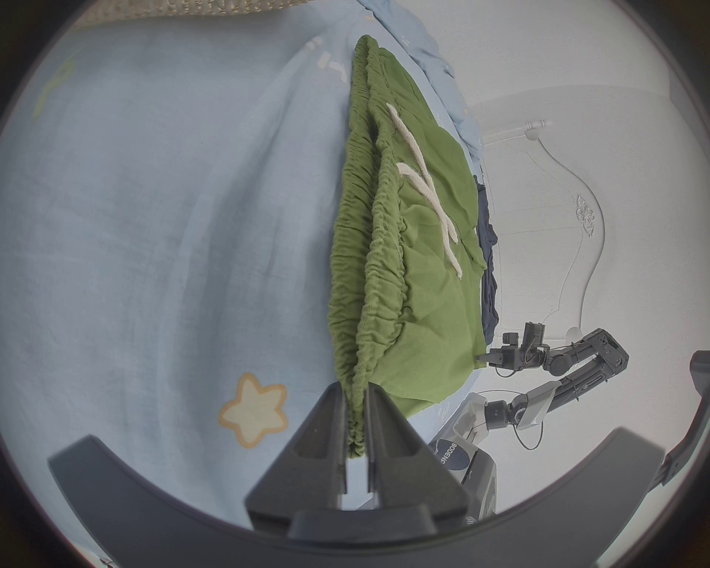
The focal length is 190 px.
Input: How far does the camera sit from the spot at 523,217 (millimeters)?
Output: 783 mm
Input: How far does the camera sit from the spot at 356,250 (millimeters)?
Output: 104 mm
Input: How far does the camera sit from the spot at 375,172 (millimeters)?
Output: 112 mm
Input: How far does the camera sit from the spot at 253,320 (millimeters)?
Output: 77 mm
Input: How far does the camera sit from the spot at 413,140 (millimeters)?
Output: 129 mm
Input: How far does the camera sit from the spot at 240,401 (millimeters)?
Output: 68 mm
